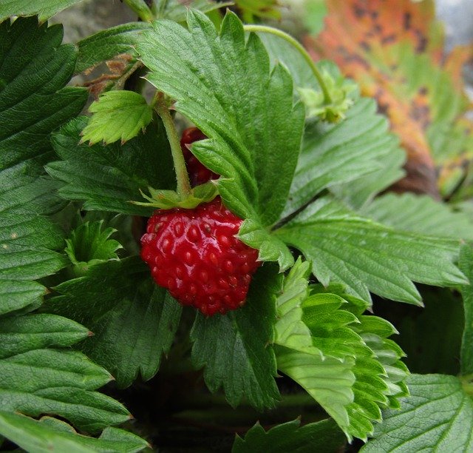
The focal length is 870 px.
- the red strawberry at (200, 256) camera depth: 4 inches.
